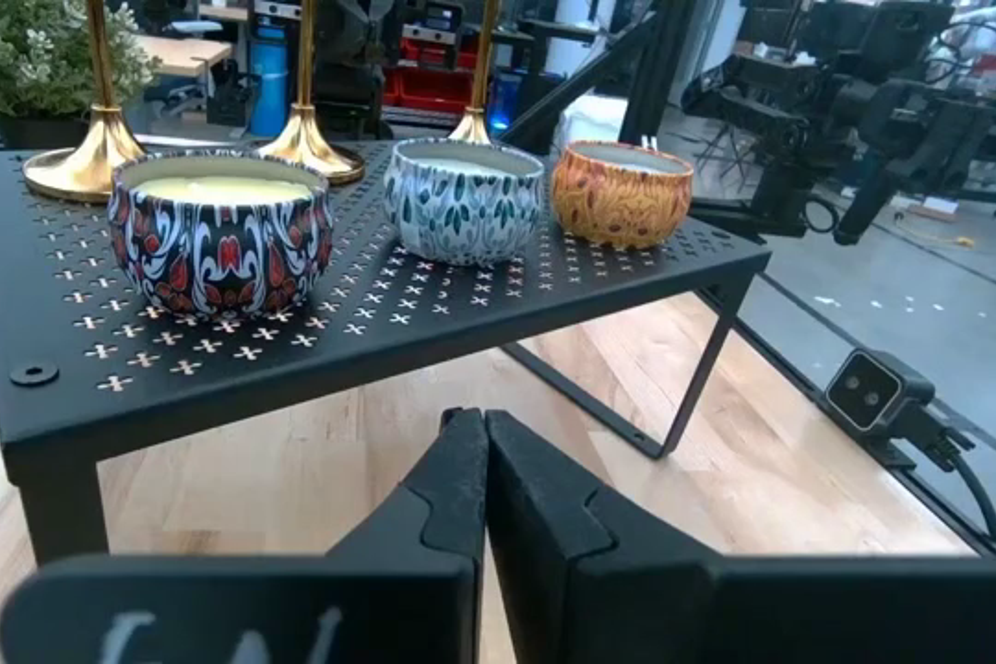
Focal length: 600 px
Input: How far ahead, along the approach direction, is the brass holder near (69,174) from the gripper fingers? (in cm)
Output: 14.7 centimetres more.
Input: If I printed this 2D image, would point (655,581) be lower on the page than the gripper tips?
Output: Yes.
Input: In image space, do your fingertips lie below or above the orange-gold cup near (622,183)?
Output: In the 2D image, the fingertips are below the orange-gold cup near (622,183).
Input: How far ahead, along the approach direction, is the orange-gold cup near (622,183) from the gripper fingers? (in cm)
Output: 15.7 centimetres more.
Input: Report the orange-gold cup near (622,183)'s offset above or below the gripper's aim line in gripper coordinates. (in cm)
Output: Move the gripper 3.2 centimetres up.
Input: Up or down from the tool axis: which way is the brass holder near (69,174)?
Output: Move the gripper up.
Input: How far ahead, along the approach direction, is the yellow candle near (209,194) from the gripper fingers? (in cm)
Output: 6.4 centimetres more.
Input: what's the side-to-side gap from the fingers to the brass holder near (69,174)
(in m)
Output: It's 0.156 metres to the left.
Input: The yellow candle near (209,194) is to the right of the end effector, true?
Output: no
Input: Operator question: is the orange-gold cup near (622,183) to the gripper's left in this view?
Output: no
